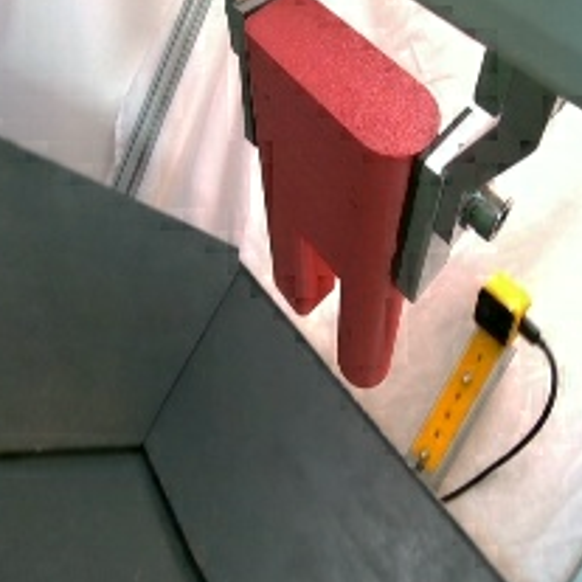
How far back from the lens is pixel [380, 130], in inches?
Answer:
4.0 inches or so.
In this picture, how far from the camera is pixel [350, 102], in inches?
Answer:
Pixel [350, 102] sits about 4.1 inches away.
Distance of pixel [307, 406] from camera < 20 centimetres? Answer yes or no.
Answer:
no
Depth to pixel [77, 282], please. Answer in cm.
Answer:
That's 44.1 centimetres.
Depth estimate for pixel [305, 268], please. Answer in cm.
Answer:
Roughly 17.0 centimetres from the viewpoint.
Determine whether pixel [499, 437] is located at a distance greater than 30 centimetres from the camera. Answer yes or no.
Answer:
yes
